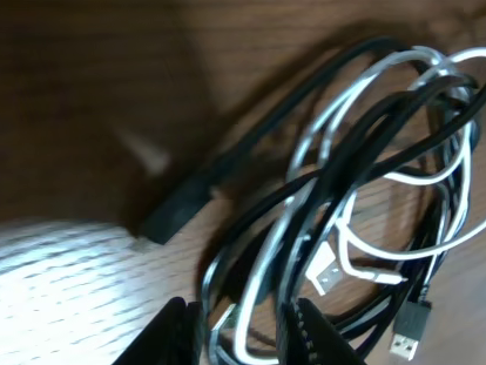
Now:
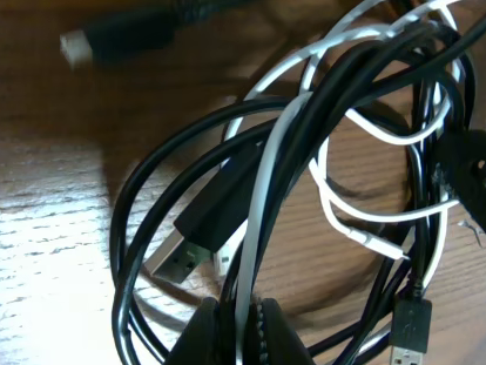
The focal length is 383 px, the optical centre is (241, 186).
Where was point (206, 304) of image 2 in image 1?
on the gripper
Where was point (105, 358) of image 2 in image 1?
out of view
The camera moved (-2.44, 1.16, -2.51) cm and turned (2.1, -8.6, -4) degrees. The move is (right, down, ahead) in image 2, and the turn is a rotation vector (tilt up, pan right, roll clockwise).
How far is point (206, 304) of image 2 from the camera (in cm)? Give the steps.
Match in image 1: it moves with the camera, so can't triangulate
Depth by eye ≈ 8.7 cm
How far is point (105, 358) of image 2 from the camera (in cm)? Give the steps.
Match in image 1: out of view, so can't triangulate
Depth by eye ≈ 13.8 cm
